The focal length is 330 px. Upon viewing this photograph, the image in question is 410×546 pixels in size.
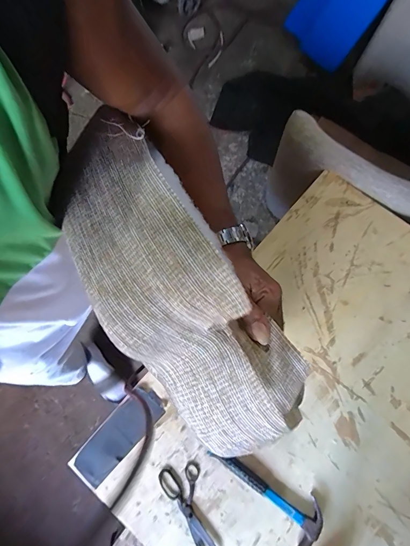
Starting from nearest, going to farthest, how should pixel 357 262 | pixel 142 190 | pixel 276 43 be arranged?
pixel 142 190
pixel 357 262
pixel 276 43

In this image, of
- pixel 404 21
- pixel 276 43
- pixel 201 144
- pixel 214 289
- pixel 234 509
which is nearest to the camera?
pixel 214 289

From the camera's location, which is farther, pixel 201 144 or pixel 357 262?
pixel 357 262

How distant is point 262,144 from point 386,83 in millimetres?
602

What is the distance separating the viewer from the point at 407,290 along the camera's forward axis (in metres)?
0.81

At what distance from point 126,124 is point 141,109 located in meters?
0.02

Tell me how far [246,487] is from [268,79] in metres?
1.66

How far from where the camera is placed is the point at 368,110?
1.56 m

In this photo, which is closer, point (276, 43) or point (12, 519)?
point (12, 519)

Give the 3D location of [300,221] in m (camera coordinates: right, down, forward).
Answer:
(0.253, -0.135, 0.867)

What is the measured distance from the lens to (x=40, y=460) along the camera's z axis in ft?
3.69

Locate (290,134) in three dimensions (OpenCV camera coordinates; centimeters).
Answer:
(24.3, -39.2, 93.2)

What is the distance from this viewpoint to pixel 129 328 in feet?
1.04

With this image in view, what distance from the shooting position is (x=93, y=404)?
1196 millimetres

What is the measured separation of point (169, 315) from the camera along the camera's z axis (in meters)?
0.32

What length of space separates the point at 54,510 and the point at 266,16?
2310 mm

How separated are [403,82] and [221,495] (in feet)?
5.48

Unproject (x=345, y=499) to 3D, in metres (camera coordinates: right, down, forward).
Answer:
(0.298, 0.479, 0.693)

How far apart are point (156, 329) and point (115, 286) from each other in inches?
2.35

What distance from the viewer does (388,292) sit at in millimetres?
812

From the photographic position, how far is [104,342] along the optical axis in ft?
3.93

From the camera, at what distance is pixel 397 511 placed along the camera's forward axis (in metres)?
0.69

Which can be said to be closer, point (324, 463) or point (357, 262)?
point (324, 463)
